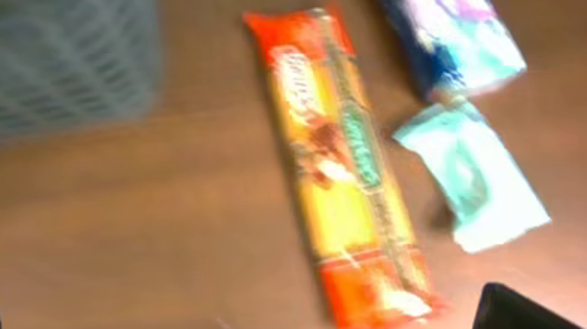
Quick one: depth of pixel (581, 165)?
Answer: approximately 475 mm
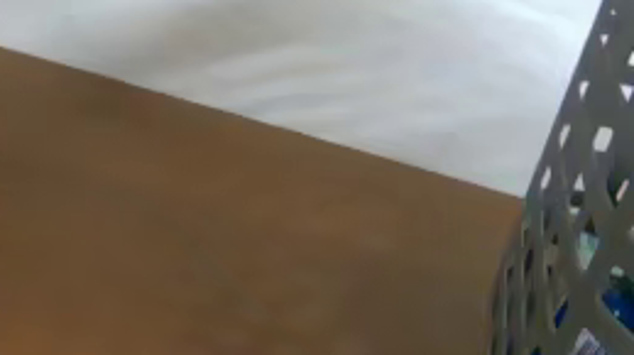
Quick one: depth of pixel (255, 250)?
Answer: approximately 467 mm
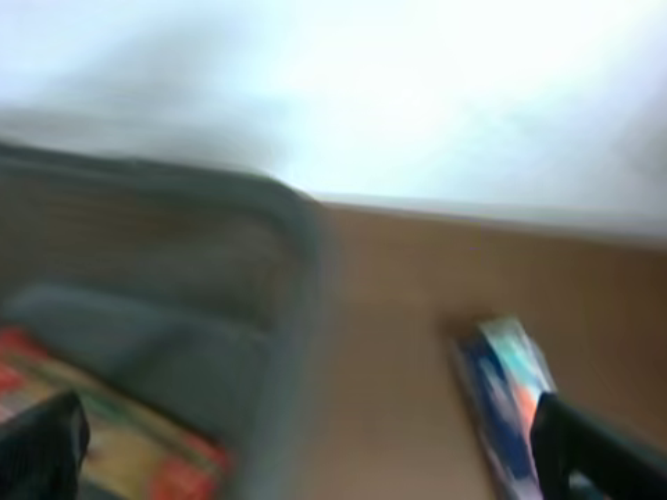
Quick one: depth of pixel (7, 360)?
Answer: approximately 491 mm
